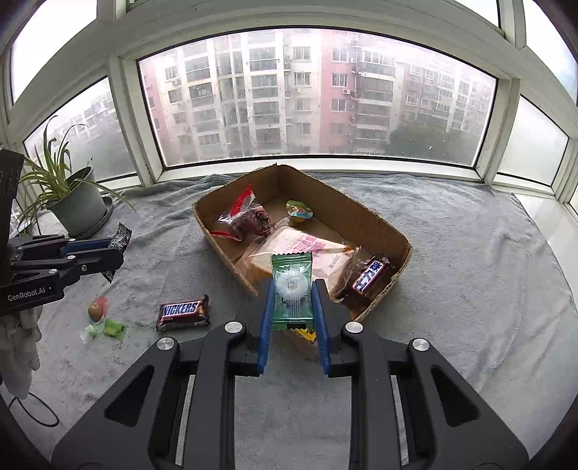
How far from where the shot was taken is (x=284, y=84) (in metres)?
0.36

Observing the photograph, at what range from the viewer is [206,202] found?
0.31 m

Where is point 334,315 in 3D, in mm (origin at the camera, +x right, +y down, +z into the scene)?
(18, 36, 87)

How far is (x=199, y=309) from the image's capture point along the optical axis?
223mm

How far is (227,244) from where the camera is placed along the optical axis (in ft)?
1.01

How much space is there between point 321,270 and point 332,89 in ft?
1.13

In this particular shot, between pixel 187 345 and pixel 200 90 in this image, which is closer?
pixel 187 345

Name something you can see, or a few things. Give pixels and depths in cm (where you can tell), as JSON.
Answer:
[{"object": "cable", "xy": [33, 409]}, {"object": "bread pack", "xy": [300, 249]}, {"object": "box", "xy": [379, 220], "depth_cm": 25.9}, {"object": "small cup", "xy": [299, 211], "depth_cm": 32.3}, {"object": "chocolate bar", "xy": [370, 276], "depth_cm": 23.3}, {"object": "red sweet", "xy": [96, 309]}]

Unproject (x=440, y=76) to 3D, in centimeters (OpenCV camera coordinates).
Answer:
(32.0, -32.4, 30.9)

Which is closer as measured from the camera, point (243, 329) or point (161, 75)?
point (243, 329)

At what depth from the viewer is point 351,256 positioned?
0.24 m

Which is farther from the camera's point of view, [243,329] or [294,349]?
[294,349]

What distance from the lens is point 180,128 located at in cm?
40.8

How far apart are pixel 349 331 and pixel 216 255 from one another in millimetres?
263

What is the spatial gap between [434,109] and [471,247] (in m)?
0.31

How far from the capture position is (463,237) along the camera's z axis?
30.7cm

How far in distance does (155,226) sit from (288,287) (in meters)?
0.33

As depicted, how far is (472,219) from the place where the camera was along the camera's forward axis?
34.0cm
